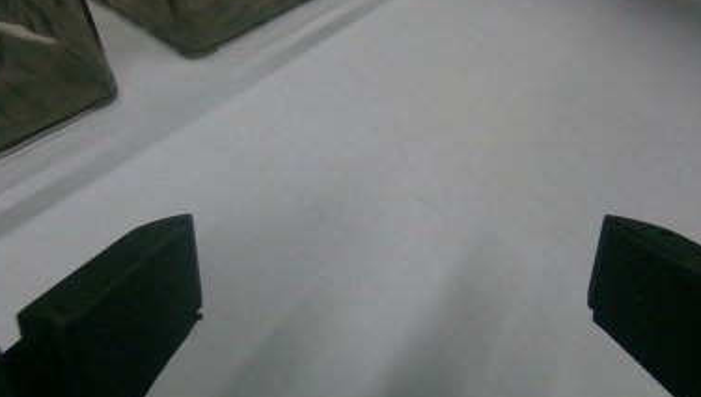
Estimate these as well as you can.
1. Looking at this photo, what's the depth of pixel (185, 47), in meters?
0.195
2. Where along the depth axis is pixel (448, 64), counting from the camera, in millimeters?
224
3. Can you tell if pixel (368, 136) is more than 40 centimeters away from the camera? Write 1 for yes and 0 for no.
0
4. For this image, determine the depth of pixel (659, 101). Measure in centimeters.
22.9
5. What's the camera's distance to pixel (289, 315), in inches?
5.0
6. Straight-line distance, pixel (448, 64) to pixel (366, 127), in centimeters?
7.4
